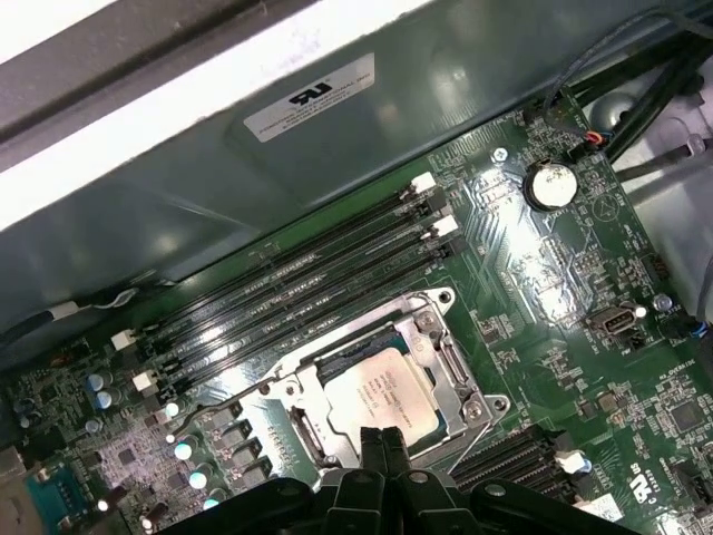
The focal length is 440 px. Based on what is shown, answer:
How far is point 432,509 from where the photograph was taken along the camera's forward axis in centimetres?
9.4

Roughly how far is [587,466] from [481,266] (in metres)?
0.100

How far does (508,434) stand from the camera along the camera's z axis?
20.3 centimetres

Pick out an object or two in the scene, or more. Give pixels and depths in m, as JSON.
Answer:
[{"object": "socket", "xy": [340, 359], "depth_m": 0.200}, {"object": "green board", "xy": [535, 280], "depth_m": 0.203}, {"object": "chip", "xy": [384, 388], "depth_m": 0.196}]

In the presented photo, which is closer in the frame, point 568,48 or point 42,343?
point 568,48

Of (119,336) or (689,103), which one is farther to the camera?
(689,103)

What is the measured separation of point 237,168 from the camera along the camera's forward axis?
0.112 metres

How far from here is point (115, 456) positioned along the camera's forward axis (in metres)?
0.209

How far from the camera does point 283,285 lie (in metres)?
0.204

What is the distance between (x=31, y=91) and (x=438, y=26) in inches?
2.92

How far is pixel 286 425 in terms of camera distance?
206mm

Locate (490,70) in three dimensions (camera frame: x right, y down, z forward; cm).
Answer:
(4.3, -6.5, 14.1)

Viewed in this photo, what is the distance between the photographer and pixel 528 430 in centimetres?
20.1

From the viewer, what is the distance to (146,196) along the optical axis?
102mm

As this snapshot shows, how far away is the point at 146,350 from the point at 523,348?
0.170 meters

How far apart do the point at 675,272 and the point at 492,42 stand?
0.544ft

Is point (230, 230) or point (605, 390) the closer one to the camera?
point (230, 230)

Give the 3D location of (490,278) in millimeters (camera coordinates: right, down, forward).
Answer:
(62, 3, 203)
